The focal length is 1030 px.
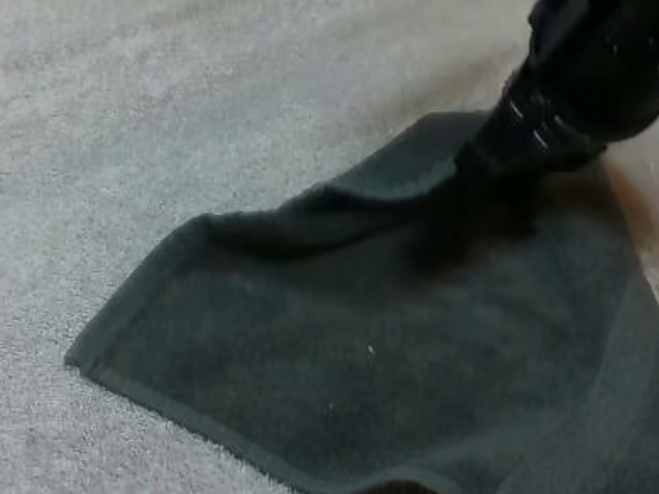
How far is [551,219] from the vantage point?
0.48 meters

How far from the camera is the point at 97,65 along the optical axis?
50.6cm

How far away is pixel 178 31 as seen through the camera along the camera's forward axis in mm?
536

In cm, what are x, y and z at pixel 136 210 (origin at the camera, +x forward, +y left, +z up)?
(45.8, 8.5, 1.6)

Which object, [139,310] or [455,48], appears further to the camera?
[455,48]

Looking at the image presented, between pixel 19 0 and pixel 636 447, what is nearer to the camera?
pixel 636 447

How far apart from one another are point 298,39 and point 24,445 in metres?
0.27

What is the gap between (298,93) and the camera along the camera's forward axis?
0.53 meters

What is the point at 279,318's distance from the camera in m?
0.43

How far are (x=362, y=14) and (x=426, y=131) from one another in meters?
0.10

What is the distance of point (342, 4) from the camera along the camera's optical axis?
58.1 cm

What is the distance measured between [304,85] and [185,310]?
157 millimetres

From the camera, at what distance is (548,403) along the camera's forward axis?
420 mm

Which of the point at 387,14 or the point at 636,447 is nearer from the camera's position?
the point at 636,447

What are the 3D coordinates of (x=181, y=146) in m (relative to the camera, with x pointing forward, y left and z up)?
(0.487, 0.069, 0.047)

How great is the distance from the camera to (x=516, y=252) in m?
0.47

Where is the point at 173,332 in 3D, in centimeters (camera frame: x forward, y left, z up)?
(42.1, 6.4, -3.5)

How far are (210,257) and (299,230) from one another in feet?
0.14

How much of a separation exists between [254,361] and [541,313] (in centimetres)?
13.0

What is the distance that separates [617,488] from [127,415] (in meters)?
0.19

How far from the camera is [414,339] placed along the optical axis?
0.44m
